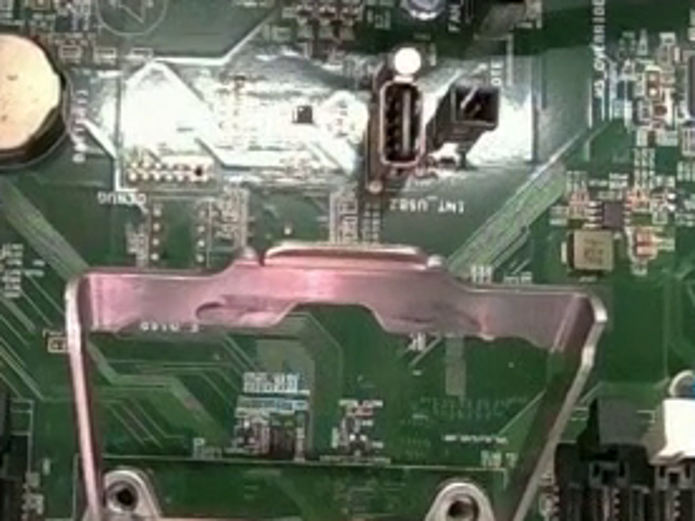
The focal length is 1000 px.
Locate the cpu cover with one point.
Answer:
(336, 285)

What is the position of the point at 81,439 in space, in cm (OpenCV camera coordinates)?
(-3.9, 2.6, 14.4)

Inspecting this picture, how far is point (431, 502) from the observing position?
0.164m

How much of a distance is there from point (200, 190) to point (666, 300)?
81 millimetres

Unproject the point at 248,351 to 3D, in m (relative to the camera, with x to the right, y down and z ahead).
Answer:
(-0.017, 0.015, 0.165)

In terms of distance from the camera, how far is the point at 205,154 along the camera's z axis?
0.560 ft

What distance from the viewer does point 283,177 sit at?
17.2 centimetres

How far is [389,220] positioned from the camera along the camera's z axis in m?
0.173

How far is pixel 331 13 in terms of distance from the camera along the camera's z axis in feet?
0.585

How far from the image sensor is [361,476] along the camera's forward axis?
164mm

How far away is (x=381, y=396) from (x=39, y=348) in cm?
5.7

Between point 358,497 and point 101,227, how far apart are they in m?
0.062

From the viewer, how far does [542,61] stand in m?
0.182

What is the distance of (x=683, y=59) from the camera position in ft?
0.608
